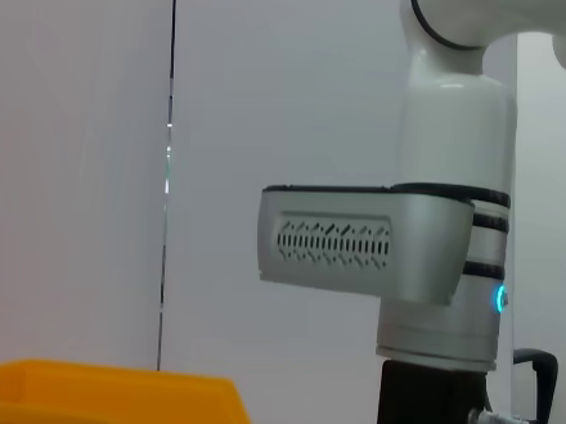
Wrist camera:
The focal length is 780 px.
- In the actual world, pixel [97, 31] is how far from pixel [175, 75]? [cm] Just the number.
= 14
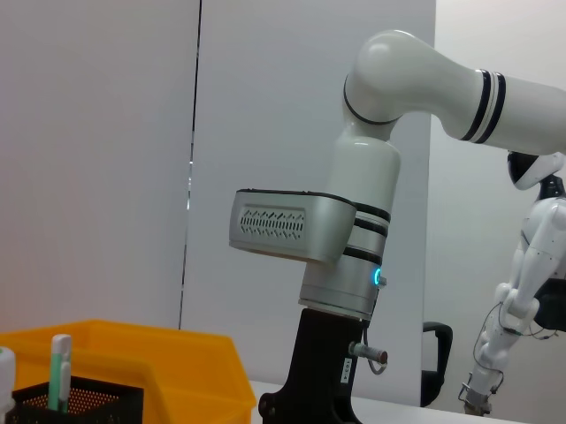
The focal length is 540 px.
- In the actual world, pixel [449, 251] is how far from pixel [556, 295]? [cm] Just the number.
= 70
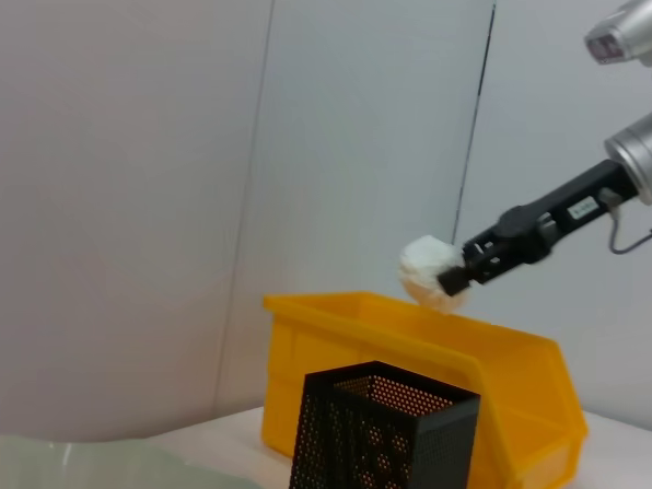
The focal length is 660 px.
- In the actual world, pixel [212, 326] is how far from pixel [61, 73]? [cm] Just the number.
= 24
